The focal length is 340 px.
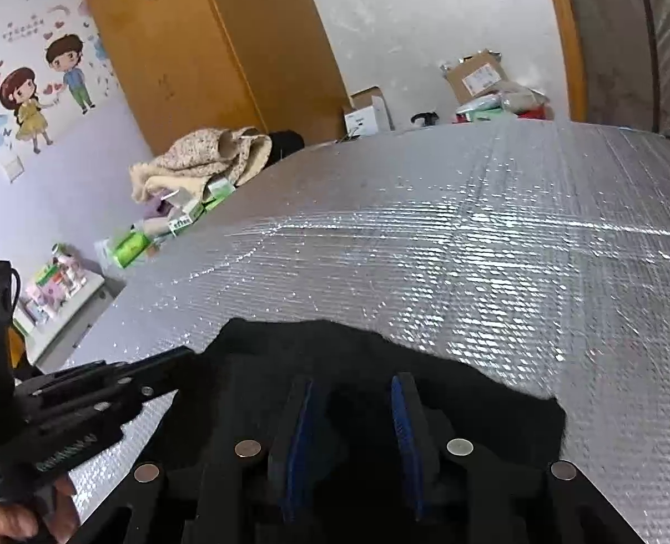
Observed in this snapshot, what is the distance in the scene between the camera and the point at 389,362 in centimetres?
16.4

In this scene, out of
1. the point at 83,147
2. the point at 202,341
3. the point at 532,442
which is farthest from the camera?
the point at 83,147

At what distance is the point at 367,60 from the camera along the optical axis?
49.94 inches

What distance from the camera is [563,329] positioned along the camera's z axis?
166 mm

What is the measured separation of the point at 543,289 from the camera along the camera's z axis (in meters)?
0.194

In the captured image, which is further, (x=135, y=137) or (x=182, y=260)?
(x=135, y=137)

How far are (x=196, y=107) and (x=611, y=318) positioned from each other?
137.3 cm

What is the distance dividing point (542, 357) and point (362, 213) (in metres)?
0.236

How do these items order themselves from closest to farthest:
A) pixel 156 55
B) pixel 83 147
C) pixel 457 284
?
pixel 457 284, pixel 156 55, pixel 83 147

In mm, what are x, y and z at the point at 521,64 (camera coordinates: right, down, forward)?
(661, -778, 946)

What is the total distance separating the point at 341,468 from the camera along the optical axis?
0.434 feet

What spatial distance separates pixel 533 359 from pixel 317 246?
0.223 m

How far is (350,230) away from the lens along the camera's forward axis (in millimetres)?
330

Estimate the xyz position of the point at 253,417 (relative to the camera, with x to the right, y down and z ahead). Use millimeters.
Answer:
(-45, 78, 171)

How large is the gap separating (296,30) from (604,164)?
1264 mm

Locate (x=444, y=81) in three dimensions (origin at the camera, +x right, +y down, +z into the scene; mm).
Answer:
(422, -768, 1163)

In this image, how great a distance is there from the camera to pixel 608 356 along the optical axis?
0.459ft

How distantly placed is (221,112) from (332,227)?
1011 millimetres

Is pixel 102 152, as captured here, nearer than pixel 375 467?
No

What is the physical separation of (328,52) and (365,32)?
19.2cm

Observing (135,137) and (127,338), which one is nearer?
(127,338)

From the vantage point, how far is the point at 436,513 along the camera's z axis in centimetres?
5.8

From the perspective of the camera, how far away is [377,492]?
0.389ft
